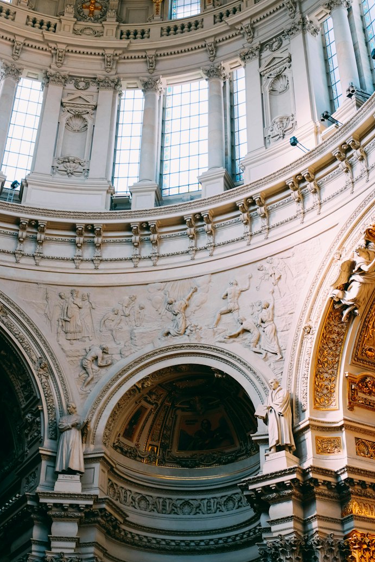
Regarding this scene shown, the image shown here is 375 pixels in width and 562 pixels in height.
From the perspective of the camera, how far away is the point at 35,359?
2101cm

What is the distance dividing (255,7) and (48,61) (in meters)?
7.67

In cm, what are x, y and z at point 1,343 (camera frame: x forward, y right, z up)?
(2143, -531, -179)

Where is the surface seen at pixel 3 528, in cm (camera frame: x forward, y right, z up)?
(2034, -498, -670)

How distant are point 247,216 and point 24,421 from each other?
8688 mm

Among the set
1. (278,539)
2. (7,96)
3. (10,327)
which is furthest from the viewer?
(7,96)

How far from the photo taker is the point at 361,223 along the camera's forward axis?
1837 cm

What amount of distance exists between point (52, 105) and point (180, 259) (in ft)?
25.9

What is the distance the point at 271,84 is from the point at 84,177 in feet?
22.4

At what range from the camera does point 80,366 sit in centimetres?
2117

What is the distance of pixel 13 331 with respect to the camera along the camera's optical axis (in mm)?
21161

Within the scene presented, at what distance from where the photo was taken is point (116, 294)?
2237 cm

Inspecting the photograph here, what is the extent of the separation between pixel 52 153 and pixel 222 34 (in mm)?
7482

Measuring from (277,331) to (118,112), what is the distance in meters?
11.2

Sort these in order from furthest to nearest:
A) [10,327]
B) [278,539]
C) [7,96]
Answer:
[7,96] > [10,327] > [278,539]

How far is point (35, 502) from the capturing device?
18.8 metres

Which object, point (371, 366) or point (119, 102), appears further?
point (119, 102)

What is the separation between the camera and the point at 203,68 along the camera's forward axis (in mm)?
26483

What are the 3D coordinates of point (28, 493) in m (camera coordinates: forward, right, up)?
(18.88, -4.00, -5.37)

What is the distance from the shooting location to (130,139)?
26.1 metres

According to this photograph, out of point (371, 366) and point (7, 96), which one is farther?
point (7, 96)

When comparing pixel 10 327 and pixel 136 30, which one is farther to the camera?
pixel 136 30

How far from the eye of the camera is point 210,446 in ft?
73.9
